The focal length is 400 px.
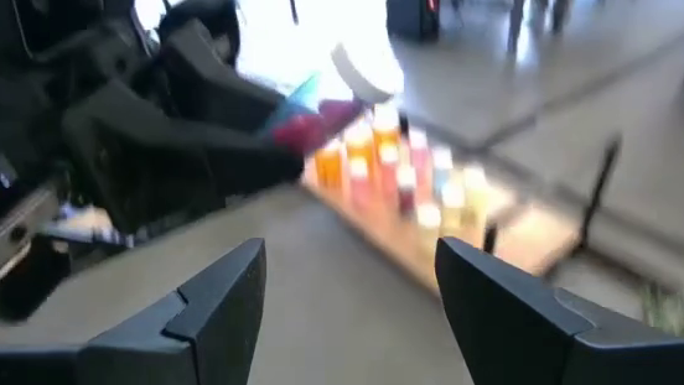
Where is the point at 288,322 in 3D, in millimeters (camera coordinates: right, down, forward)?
(-67, 159, 493)

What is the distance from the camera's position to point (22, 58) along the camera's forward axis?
0.13 m

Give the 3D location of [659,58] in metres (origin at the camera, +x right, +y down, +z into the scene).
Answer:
(2.160, -0.911, 2.832)

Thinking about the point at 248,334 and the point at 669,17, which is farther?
the point at 669,17

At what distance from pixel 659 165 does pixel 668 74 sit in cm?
109.7

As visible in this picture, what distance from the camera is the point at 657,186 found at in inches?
72.26

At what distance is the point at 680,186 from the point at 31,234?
7.597ft

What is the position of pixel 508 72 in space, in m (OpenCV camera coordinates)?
(1.200, -0.870, 2.973)

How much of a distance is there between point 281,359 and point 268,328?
0.05 meters

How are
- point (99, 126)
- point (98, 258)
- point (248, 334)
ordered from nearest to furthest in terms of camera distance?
point (248, 334) → point (99, 126) → point (98, 258)

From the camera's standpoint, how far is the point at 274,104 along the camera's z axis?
15.9cm

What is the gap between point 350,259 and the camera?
22.35 inches

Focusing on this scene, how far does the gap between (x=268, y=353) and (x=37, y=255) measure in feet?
1.22

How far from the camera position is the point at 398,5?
3465mm

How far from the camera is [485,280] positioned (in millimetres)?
82

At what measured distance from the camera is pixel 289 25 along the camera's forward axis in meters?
3.73

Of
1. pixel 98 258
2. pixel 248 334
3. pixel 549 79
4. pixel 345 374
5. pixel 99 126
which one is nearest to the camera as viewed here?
pixel 248 334

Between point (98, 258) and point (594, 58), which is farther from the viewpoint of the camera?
point (594, 58)

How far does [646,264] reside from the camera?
19.42 inches

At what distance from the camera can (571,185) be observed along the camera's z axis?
75.45 inches

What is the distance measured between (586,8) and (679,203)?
111.59 inches

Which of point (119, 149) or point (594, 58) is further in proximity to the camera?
point (594, 58)

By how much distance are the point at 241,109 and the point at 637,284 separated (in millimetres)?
516
